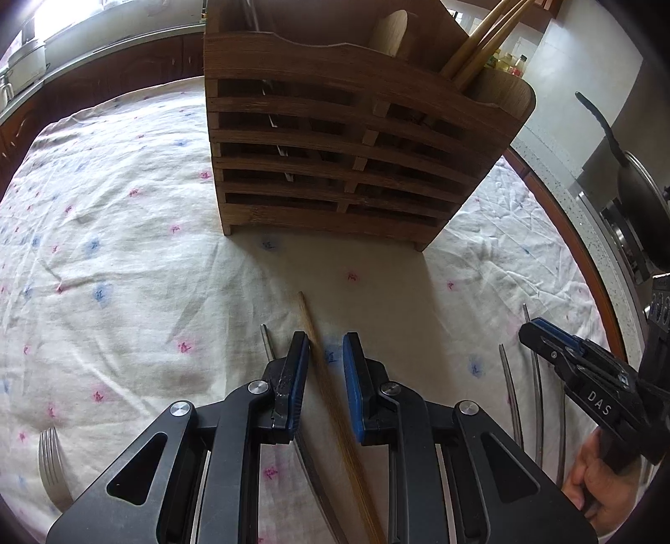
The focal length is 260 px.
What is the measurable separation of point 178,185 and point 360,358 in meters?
0.168

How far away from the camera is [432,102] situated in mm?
82

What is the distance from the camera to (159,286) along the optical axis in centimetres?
12.2

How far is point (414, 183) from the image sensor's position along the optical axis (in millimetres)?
124

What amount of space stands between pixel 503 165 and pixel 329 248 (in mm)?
384

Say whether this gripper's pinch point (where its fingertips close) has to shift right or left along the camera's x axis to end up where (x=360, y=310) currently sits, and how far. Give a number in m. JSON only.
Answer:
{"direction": "right", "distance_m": 0.022}

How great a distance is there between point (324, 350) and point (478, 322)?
11.4 cm

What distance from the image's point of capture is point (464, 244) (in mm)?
194

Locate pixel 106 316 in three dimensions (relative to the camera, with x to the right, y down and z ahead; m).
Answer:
(-0.119, 0.023, 0.104)

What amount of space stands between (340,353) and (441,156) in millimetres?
113

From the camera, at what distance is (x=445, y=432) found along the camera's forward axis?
0.060 m

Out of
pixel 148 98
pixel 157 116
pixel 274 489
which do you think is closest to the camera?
pixel 274 489

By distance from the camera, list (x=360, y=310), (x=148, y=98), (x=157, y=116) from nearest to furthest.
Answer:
(x=360, y=310)
(x=157, y=116)
(x=148, y=98)

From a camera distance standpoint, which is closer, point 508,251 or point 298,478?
point 298,478

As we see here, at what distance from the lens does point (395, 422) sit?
0.066 meters

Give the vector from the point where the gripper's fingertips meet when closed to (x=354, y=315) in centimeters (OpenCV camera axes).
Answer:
(1.8, -1.3, 1.0)

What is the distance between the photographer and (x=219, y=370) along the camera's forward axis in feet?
0.358

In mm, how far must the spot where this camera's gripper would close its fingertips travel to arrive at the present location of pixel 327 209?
72

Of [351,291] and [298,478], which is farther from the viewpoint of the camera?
[351,291]

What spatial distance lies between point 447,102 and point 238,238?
0.133 m

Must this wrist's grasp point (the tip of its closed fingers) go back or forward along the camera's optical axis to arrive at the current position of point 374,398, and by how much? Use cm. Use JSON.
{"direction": "back", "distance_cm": 5.6}

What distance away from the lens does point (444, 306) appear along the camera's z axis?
0.157m

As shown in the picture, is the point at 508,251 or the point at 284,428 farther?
the point at 508,251

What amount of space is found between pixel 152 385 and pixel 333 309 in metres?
0.104

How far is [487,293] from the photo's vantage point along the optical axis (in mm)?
172

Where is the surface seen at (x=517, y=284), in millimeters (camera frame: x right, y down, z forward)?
(180, 9, 187)

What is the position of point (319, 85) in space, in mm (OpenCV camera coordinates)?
(-1, -71, 78)
